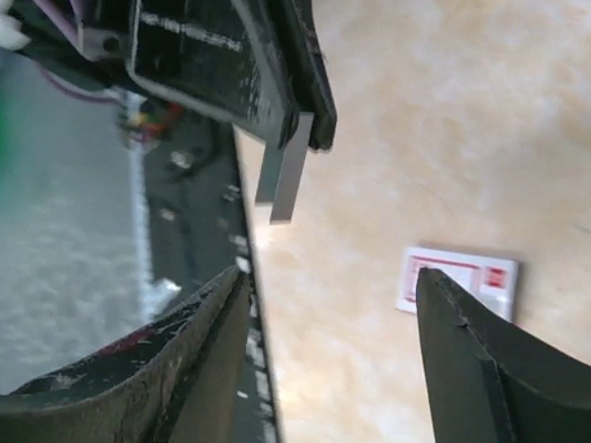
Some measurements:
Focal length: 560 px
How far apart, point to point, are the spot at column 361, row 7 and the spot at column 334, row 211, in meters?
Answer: approximately 0.152 m
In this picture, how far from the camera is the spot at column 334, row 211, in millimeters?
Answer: approximately 386 mm
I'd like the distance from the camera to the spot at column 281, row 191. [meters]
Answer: approximately 0.170 m
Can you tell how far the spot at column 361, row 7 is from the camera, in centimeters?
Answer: approximately 39.9 cm
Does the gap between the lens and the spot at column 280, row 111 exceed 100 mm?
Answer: yes
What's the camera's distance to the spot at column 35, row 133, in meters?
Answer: approximately 0.704 m
